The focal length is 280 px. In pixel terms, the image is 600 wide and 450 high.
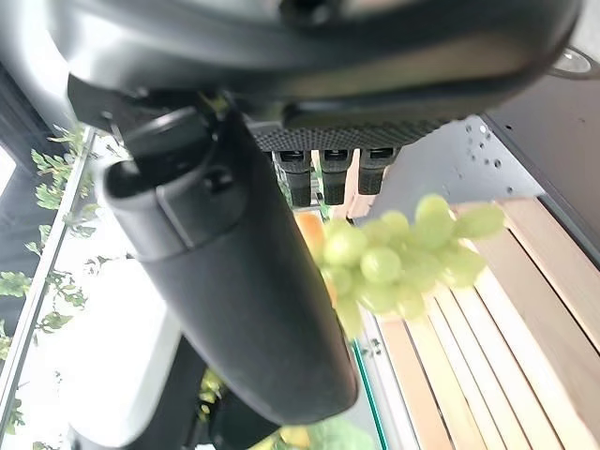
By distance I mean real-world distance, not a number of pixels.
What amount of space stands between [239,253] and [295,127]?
0.03 m

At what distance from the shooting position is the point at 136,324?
13.5 cm

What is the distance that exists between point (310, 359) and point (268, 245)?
0.03 metres

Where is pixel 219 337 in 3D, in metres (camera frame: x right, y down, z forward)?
(-0.016, 0.022, 0.058)

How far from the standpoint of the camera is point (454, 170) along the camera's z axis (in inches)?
21.69

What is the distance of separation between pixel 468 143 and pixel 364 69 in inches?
22.41

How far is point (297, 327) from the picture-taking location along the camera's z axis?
6.1 centimetres

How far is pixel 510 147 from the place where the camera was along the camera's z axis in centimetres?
42.7

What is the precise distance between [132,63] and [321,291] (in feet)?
0.18

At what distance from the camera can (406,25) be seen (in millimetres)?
39

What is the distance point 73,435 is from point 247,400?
0.12m

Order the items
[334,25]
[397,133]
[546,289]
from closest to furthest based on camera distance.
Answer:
[334,25] < [397,133] < [546,289]

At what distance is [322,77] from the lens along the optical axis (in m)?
0.04

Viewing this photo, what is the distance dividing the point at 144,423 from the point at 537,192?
0.50 m

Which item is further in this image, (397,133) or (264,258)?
(397,133)

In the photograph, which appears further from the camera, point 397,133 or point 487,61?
point 397,133

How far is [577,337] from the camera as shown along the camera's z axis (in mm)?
268

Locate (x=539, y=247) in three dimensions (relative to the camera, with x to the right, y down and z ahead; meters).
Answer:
(0.284, 0.020, 0.329)

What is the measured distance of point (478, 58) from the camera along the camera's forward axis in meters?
0.04

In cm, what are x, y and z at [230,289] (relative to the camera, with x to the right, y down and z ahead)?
(-1.3, 1.1, 5.3)

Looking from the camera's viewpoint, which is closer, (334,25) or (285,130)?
(334,25)

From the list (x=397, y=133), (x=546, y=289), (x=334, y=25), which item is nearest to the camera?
(x=334, y=25)

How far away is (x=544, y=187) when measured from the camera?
382 mm
